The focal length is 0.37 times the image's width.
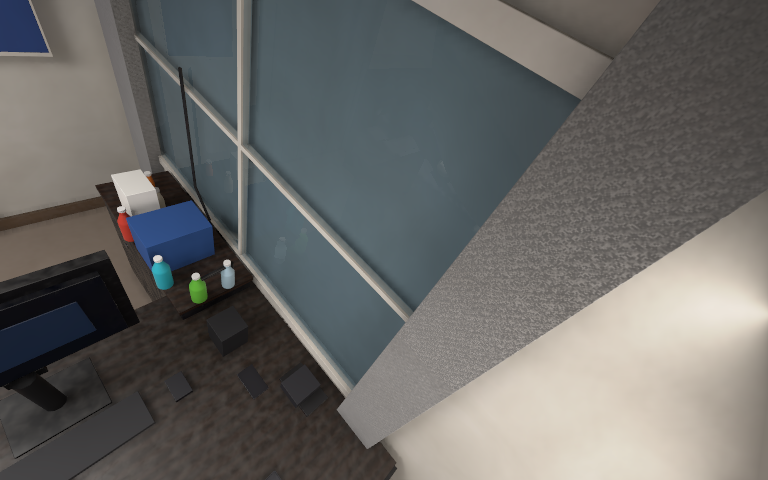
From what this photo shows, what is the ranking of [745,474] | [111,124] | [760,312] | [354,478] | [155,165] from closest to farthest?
1. [760,312]
2. [745,474]
3. [354,478]
4. [155,165]
5. [111,124]

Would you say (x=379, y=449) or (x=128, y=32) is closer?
(x=379, y=449)

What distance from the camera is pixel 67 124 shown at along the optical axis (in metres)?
2.151

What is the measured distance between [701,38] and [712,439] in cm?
71.9

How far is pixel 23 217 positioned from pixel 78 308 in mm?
2224

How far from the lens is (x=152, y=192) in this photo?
1.597m

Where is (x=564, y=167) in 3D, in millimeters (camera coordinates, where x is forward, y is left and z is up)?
(479, -283, 114)

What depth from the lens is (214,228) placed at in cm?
192.1

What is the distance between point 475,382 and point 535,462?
11.19 inches

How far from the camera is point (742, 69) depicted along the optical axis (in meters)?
0.333

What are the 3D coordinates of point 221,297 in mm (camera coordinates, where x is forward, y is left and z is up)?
(1686, 896, -317)

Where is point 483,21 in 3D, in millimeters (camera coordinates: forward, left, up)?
(530, -172, 378)

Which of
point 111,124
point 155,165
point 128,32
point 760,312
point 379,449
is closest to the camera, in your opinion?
point 760,312

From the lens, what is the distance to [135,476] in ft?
3.811

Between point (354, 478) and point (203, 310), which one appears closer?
point (354, 478)

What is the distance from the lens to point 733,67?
0.336 metres

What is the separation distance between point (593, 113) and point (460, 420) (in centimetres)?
106.2

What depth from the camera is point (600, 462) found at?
0.779 m

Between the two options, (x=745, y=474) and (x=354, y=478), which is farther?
(x=354, y=478)

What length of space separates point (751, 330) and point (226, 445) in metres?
1.675

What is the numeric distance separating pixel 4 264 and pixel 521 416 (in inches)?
130.82

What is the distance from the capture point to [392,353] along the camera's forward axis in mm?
1004

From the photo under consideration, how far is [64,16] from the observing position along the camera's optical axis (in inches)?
71.20
